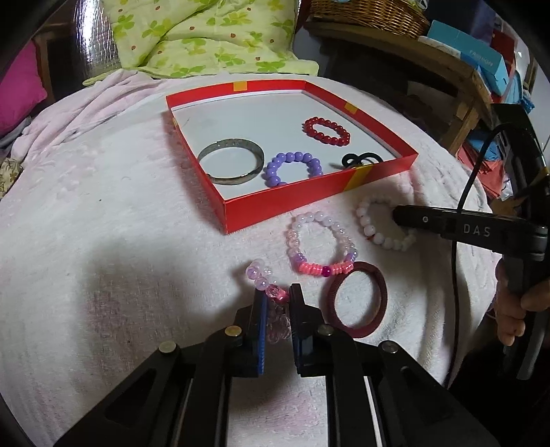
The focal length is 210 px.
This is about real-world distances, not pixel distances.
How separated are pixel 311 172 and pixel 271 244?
8.8 centimetres

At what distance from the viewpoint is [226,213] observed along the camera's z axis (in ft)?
0.416

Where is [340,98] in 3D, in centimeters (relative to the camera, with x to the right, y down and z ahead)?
(11.2, -23.4, 29.2)

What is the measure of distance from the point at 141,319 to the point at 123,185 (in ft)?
0.461

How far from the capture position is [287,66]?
0.516 metres

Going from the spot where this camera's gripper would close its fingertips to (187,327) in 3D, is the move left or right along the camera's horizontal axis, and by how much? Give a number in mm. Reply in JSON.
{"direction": "left", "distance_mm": 51}

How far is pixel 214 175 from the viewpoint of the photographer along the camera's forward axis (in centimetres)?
17.4

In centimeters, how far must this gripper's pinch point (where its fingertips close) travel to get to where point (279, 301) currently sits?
1.8

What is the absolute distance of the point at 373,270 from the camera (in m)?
0.140

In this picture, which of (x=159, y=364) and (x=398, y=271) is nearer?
(x=159, y=364)

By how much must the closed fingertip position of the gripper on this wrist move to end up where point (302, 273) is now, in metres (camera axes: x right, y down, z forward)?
(0.018, -0.010, 0.006)

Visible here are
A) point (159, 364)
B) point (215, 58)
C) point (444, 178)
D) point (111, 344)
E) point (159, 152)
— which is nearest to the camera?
point (159, 364)

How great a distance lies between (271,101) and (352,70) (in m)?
0.945

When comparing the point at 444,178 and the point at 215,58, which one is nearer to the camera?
the point at 444,178

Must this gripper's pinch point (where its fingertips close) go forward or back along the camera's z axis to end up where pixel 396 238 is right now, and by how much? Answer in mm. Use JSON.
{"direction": "forward", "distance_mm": 33}

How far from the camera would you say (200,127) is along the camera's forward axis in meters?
0.223

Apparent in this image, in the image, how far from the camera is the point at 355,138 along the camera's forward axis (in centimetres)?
25.7

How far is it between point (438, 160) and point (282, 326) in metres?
0.424

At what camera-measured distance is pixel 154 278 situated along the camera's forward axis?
123mm

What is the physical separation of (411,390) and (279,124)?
28.0 cm

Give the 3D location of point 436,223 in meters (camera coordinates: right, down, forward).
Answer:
(0.128, -0.010, 0.132)

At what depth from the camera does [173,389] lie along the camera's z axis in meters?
0.050

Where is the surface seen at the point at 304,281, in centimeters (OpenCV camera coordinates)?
(1.9, 2.9, 13.3)

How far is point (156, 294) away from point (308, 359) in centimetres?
10.2

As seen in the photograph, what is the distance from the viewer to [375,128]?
264 mm

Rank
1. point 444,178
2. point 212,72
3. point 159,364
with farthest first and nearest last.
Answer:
point 212,72, point 444,178, point 159,364

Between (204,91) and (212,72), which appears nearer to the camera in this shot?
(204,91)
